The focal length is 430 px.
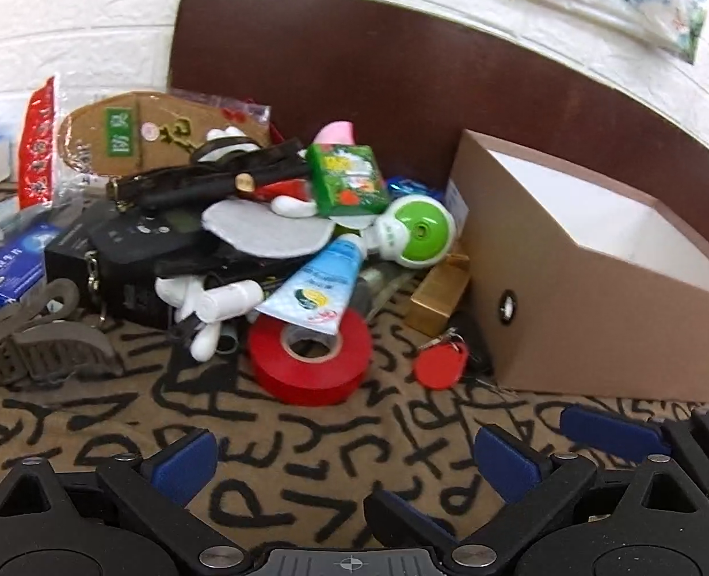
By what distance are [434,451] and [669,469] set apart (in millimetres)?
163

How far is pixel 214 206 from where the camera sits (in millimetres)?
273

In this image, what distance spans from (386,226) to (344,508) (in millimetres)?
230

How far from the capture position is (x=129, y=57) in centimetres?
40.0

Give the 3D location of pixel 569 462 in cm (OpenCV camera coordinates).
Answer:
(5.2, 4.1, 8.8)

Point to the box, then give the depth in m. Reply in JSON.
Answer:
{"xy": [613, 306], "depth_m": 0.246}

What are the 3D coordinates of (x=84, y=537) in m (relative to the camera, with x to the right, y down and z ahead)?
(-0.047, 0.042, 0.054)

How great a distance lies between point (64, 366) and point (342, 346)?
168 mm

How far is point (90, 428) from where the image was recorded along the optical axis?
0.609 feet

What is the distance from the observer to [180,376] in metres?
0.233

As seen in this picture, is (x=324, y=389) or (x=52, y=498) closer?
(x=52, y=498)

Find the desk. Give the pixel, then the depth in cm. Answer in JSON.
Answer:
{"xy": [43, 445], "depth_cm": 16.7}

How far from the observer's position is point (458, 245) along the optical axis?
0.402 metres

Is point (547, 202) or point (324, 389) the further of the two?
point (547, 202)

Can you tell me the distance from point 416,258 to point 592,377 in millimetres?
173

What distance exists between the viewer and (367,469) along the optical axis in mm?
207

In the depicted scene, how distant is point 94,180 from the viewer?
0.870ft

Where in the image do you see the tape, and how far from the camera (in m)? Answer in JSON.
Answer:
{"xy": [311, 355], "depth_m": 0.259}

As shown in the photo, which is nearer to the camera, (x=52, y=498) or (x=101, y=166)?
(x=52, y=498)

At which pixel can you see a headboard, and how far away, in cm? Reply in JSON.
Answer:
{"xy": [446, 88], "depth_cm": 42.9}

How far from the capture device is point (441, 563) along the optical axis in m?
0.057
